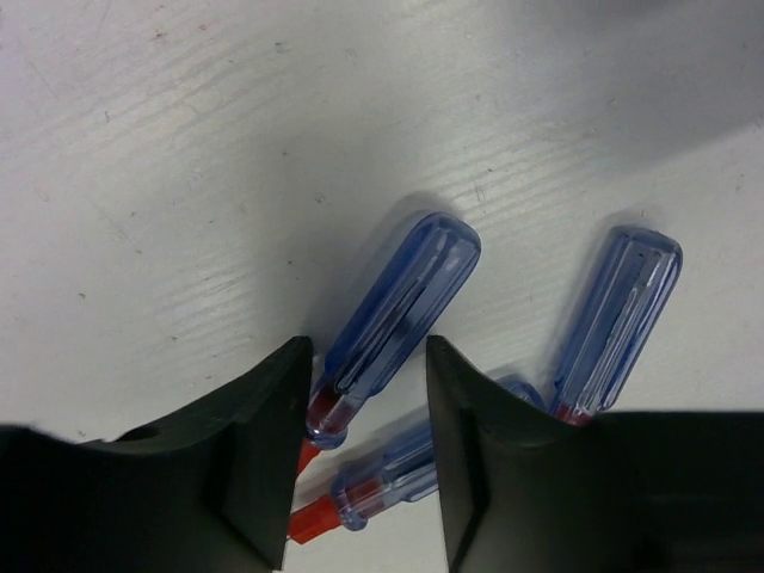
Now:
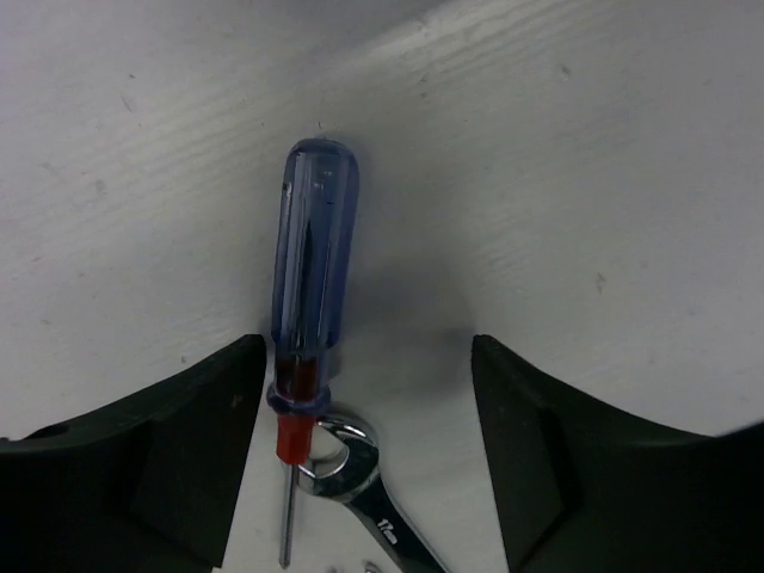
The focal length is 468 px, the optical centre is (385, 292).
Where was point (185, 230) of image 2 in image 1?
[496, 301]
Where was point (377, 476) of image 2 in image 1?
hidden
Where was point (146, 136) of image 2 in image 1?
[486, 221]
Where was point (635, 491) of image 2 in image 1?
on the gripper
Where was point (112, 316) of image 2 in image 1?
[407, 374]
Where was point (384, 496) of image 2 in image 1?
hidden
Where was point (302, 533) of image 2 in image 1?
hidden
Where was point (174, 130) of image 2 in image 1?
[514, 216]
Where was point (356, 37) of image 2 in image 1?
[696, 139]
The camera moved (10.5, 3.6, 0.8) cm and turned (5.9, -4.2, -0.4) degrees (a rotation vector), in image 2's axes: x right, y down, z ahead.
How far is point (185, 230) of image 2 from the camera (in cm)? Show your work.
Match in image 1: (496, 301)
Lens distortion: small
Corrected for the turn = (496, 301) rotated by (-5.9, 4.2, 0.4) degrees = (534, 351)
Disparity in x = 534 - 185 = 349 px
Pixels from centre = 534 - 385 = 149 px
Depth = (focal length * move right - pixels from centre * move ahead) / disparity = (468 * 10.5 - 149 * 0.8) / 349 = (4914 - 119.2) / 349 = 4794.8 / 349 = 13.7 cm
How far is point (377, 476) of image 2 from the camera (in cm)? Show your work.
Match in image 1: hidden, so can't triangulate
Estimated depth ≈ 17.0 cm
